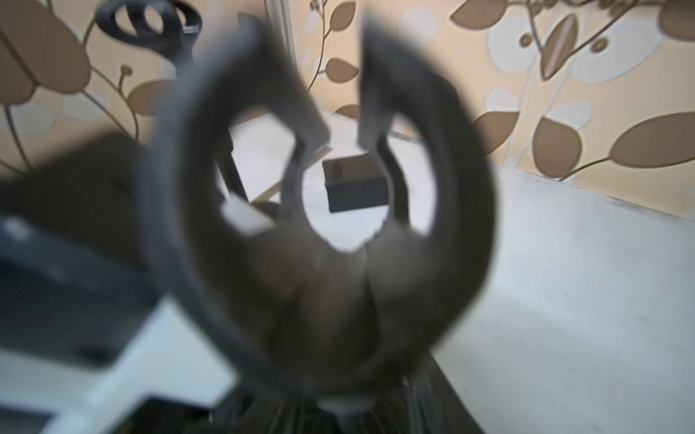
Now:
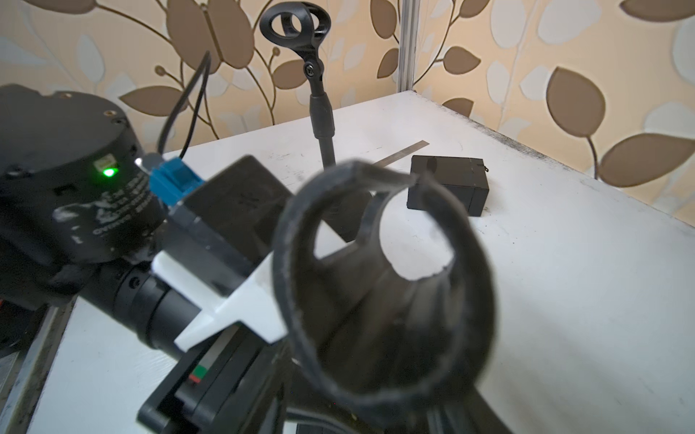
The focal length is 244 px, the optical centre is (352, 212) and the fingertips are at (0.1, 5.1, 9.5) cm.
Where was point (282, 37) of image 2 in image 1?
[135, 37]
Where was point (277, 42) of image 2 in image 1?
[130, 41]
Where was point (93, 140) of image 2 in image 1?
out of view
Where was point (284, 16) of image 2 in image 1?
[133, 10]
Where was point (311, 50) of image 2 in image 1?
[180, 49]
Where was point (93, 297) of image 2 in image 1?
out of view
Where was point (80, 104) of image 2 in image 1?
out of view
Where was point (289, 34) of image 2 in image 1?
[145, 34]
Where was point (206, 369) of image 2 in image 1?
out of view
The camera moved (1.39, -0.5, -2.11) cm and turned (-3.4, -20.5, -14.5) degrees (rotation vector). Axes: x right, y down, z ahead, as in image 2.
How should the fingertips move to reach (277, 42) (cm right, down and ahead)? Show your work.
In image 1: (130, 41)
Lens distortion: small, but non-square pixels can throw off triangulation
Depth ≈ 22.7 cm
Right of the camera ≈ -7.0 cm
Down from the camera ≈ -14.9 cm
From the fingertips = (right, down, depth) - fingertips = (-7.0, -14.9, 22.7) - (0.1, 5.1, 9.5) = (-7.1, -20.0, 13.2) cm
Would the fingertips close on that exact spot? no
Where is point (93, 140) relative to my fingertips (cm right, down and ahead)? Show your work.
In image 1: out of view, so can't triangulate
Depth ≈ 11.0 cm
Right of the camera ≈ -11.8 cm
Down from the camera ≈ -3.0 cm
From the fingertips = (right, down, depth) - fingertips = (-11.8, -3.0, 11.0) - (0.1, 5.1, 9.5) = (-11.9, -8.1, 1.5) cm
Would the fingertips close on that exact spot? no
